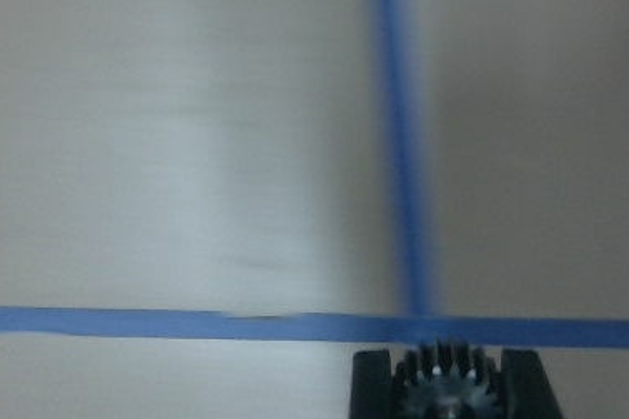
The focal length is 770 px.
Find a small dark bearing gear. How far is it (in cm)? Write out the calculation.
Location: (450, 404)
Edge pixels: (395, 402), (501, 402)
Apparent size = 501 - 395 = 106 px
Physical size ~ 1.9 cm
Depth = focal length * physical size / apparent size = 770 * 1.9 / 106 = 13.8 cm
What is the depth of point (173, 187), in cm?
26.7
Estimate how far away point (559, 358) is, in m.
0.266
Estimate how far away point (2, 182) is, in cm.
27.4
